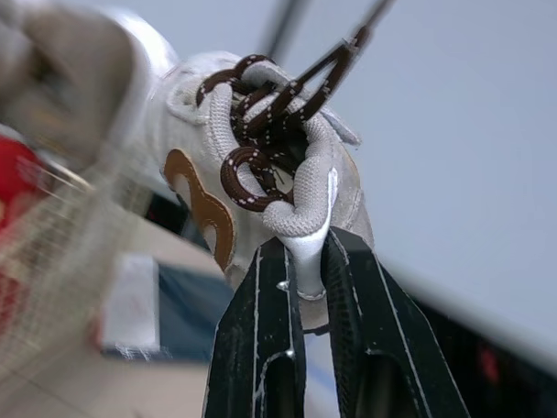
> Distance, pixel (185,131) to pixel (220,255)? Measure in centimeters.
4.5 centimeters
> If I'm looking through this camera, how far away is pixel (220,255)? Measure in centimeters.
11.8 centimeters
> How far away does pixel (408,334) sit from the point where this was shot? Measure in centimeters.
6.4 centimeters
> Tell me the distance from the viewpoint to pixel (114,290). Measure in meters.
0.407 meters
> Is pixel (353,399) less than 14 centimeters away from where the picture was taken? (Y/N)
Y
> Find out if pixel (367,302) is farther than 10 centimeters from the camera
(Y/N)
N
